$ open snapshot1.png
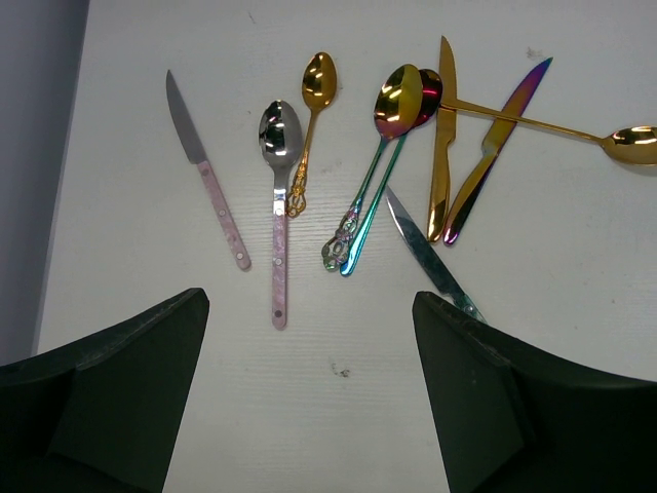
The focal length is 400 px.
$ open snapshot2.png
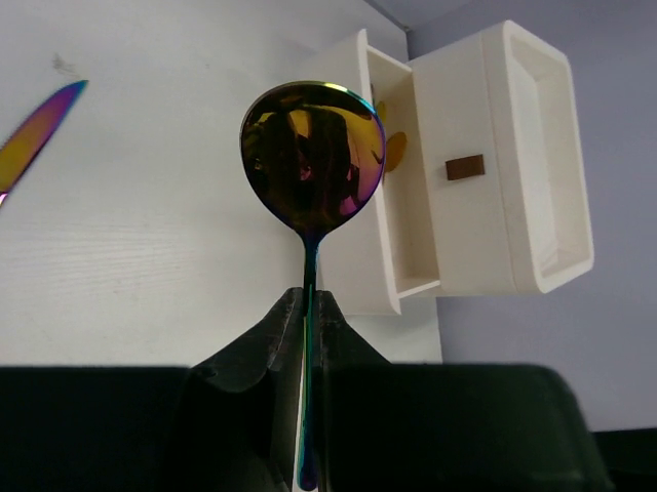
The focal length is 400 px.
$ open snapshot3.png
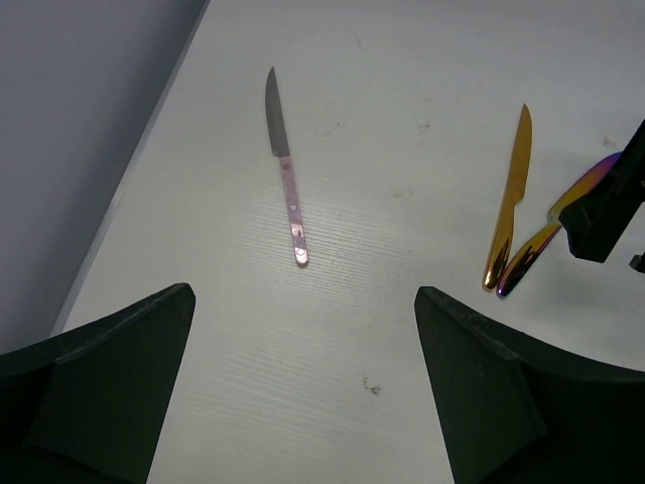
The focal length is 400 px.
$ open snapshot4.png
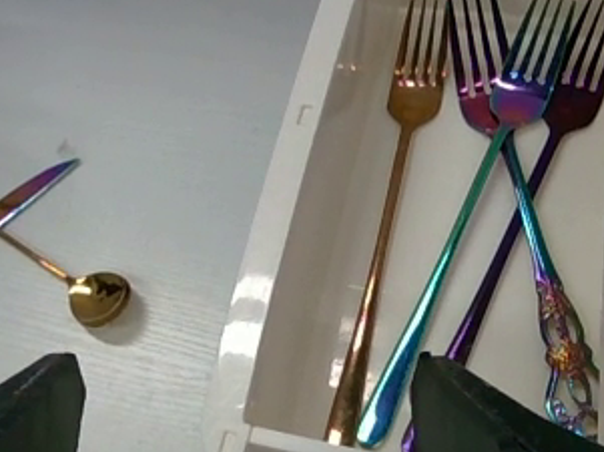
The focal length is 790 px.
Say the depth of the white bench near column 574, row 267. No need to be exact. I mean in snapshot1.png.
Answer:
It's 34 centimetres away.
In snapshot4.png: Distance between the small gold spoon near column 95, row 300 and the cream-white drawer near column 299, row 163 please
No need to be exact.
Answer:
About 25 centimetres apart.
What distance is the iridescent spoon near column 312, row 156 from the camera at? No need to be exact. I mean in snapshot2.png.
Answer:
Roughly 12 centimetres.
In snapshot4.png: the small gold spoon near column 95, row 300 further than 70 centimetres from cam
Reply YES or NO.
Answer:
NO.
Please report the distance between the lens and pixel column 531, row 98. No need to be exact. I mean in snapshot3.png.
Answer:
Close to 43 centimetres.
